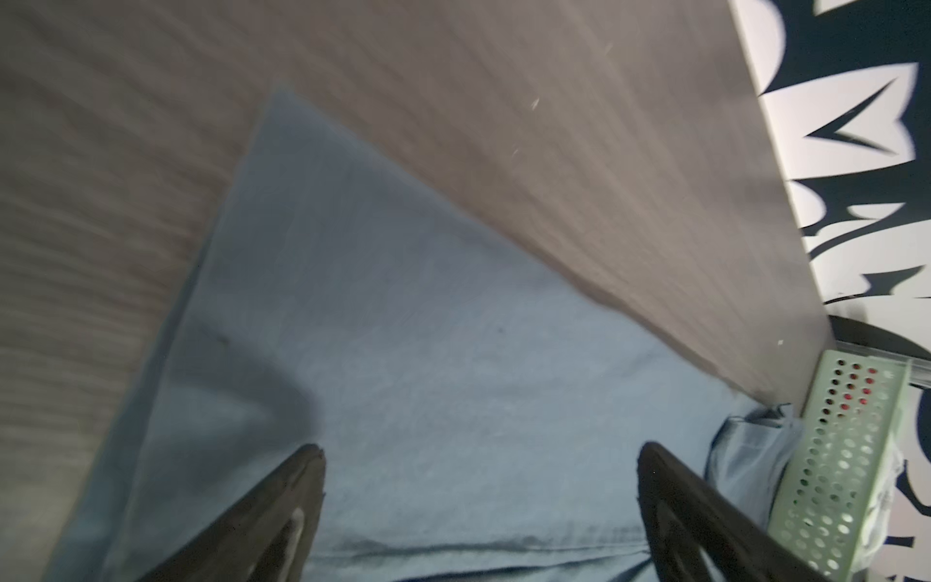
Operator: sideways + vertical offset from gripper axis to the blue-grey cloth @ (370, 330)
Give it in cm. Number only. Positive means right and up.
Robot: -3.5, 2.3
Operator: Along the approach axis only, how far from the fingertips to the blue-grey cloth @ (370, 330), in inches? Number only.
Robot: 1.2
